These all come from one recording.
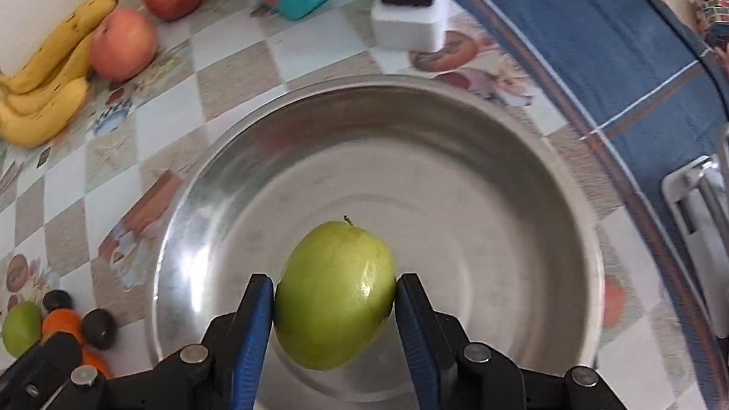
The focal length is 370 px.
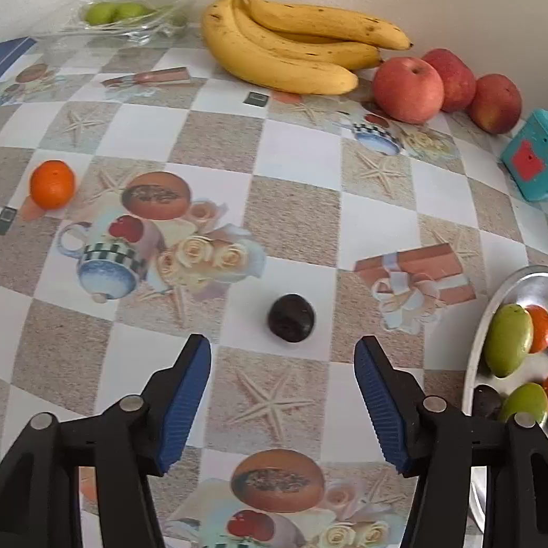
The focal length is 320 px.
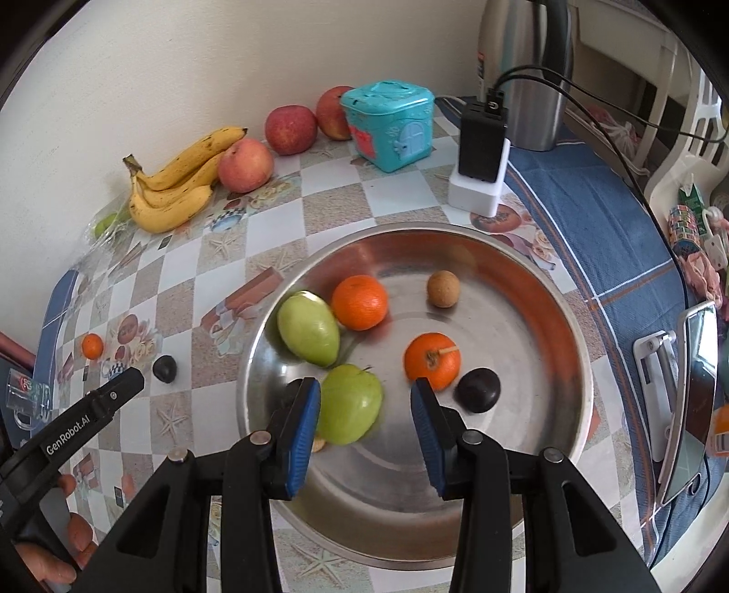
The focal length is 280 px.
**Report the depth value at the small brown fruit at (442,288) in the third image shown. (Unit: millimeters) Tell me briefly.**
Roughly 190 mm from the viewpoint.

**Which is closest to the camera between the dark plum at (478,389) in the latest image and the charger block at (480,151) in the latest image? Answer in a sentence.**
The dark plum is closer to the camera.

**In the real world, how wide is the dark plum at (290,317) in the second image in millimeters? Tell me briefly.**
Looks like 27 mm.

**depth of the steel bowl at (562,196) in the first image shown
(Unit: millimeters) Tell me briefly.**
Roughly 152 mm from the viewpoint.

